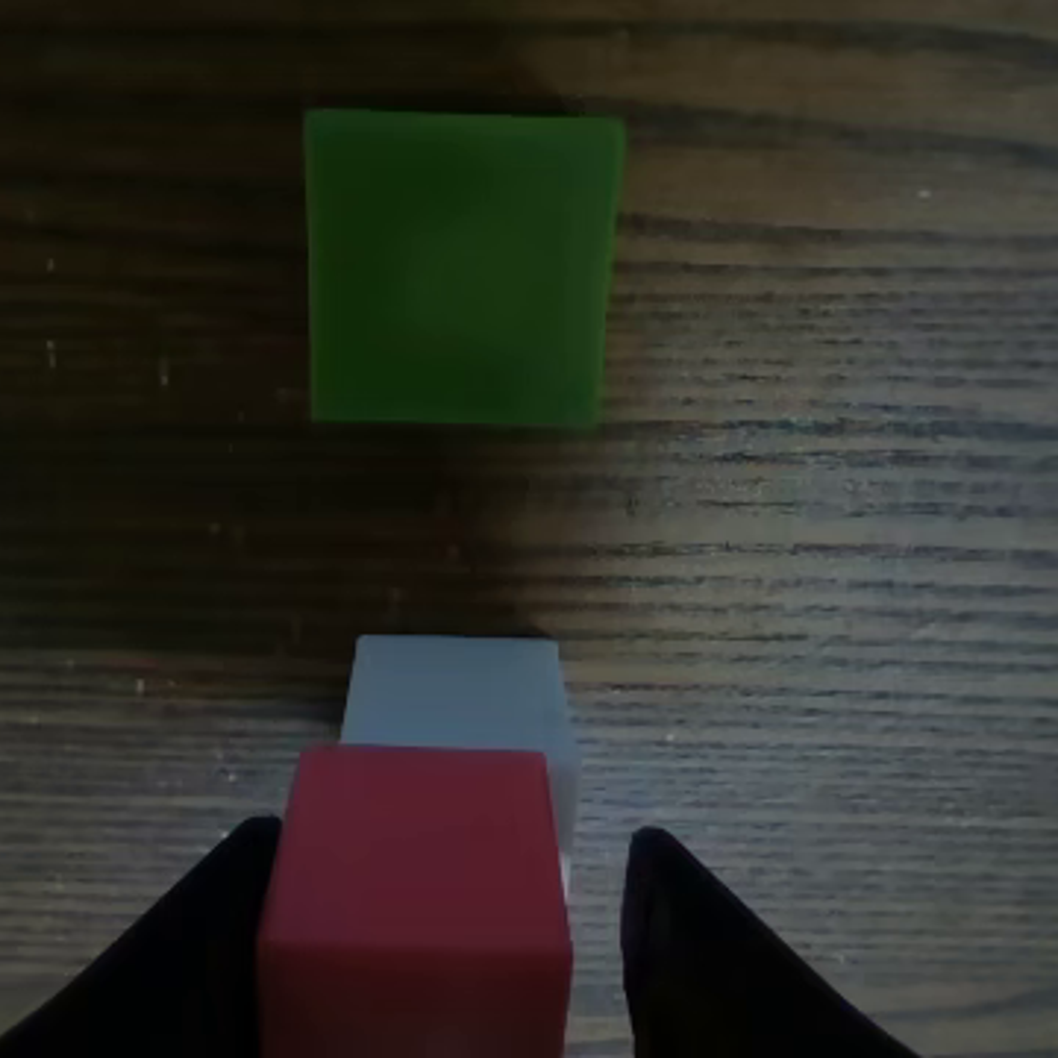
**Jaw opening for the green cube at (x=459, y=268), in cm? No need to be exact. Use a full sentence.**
The green cube at (x=459, y=268) is roughly 3 cm across.

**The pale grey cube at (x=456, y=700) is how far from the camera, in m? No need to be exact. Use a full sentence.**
The pale grey cube at (x=456, y=700) appears at a camera distance of 0.11 m.

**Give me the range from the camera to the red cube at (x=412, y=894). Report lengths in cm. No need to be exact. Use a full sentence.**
The camera sees the red cube at (x=412, y=894) at a depth of 8 cm.

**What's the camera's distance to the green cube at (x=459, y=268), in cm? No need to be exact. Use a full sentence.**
The green cube at (x=459, y=268) sits 8 cm from the camera.

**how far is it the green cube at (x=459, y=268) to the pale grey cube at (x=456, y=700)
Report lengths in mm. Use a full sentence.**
A straight line from the green cube at (x=459, y=268) to the pale grey cube at (x=456, y=700) would be 50 mm long.

